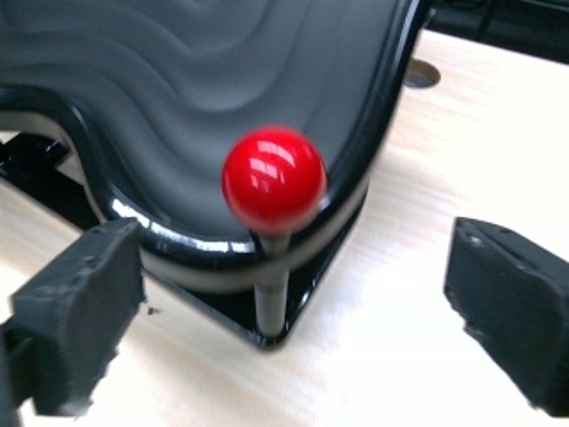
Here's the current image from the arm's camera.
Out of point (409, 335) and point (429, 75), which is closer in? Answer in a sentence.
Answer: Of the two, point (409, 335) and point (429, 75), the one nearest the camera is point (409, 335).
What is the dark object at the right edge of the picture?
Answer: A gripper finger
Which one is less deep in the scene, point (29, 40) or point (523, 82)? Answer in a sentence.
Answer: From the camera's viewpoint, the closer of point (29, 40) and point (523, 82) is point (29, 40).
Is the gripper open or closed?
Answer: It is open.
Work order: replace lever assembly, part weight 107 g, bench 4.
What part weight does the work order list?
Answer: 107 g
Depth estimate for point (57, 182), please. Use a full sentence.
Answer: The distance between the camera and point (57, 182) comes out to 28.0 centimetres.
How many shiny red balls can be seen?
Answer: There is one shiny red ball.
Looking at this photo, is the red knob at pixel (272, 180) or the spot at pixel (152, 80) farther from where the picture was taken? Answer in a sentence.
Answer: Of the red knob at pixel (272, 180) and the spot at pixel (152, 80), the one with the larger depth is the spot at pixel (152, 80).
